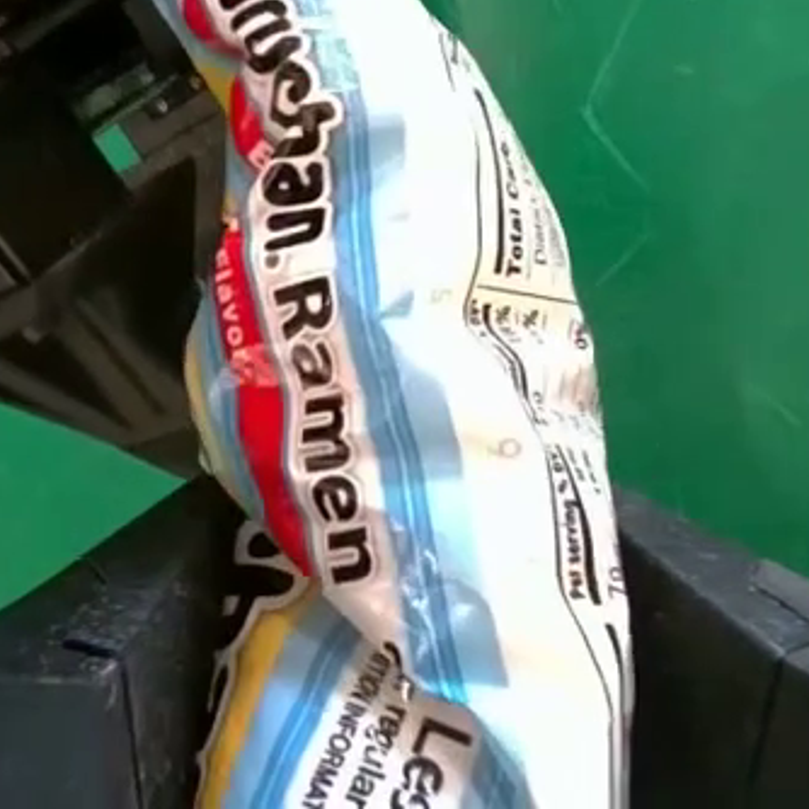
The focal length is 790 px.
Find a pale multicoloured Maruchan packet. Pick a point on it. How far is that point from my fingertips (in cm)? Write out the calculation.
Where the fingertips would meet: pixel (412, 506), depth ~ 10.9 cm
Pale multicoloured Maruchan packet: pixel (420, 689), depth ~ 7.0 cm
Forward = object depth - fingertip depth = 7.0 - 10.9 = -3.9 cm
Right of the fingertips ~ -0.3 cm
Down from the fingertips ~ 1.0 cm
Total distance = sqrt(forward**2 + right**2 + down**2) = sqrt((-3.9)**2 + (-0.3)**2 + 1.0**2) = 4.0 cm
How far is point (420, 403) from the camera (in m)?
0.07
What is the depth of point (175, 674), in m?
0.07
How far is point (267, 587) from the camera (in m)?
0.08
